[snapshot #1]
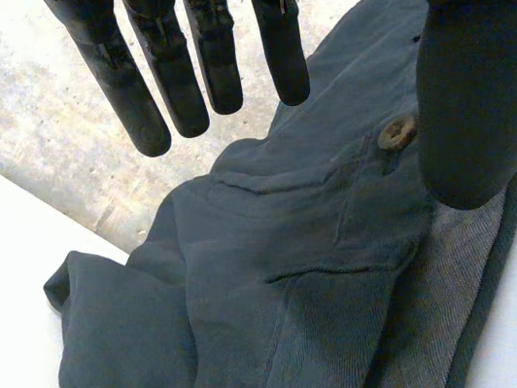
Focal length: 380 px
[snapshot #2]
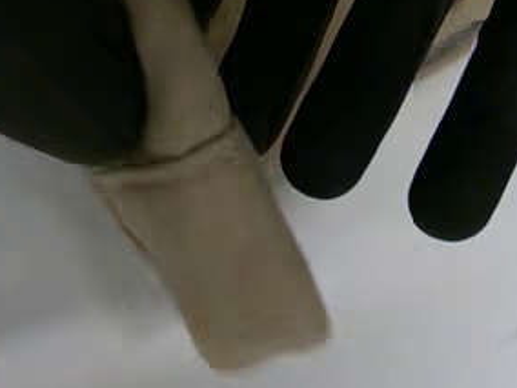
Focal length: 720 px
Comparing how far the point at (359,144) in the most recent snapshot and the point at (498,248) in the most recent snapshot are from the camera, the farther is the point at (498,248) in the most recent snapshot.
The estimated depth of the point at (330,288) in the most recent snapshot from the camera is 20.7 cm.
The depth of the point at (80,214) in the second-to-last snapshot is 43.9 cm.
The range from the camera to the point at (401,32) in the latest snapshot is 13.2 cm.
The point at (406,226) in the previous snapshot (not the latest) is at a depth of 12.6 cm.
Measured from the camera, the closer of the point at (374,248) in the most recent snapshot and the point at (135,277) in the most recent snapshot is the point at (135,277) in the most recent snapshot.
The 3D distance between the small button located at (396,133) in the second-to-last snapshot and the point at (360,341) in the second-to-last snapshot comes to 8.8 cm.
